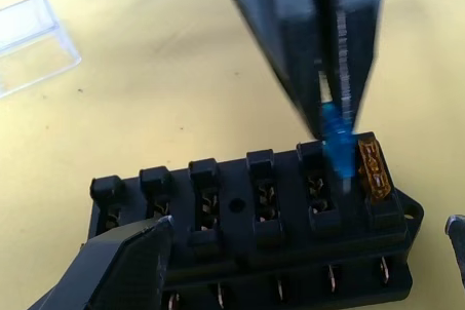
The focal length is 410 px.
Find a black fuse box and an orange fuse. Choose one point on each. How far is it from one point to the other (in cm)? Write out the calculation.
Black fuse box: pixel (253, 244), depth: about 11.0 cm
Orange fuse: pixel (373, 168), depth: about 10.8 cm
Offset in the image plane: about 3.8 cm
Depth offset = 11.0 - 10.8 = 0.2 cm
Distance = sqrt(offset in the image plane^2 + depth offset^2) = sqrt(3.8^2 + 0.2^2) = 3.8 cm
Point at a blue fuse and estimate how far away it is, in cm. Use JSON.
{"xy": [334, 153], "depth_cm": 10.0}
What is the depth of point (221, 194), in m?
0.12
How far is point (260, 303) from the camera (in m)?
0.12
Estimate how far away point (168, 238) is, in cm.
10.7
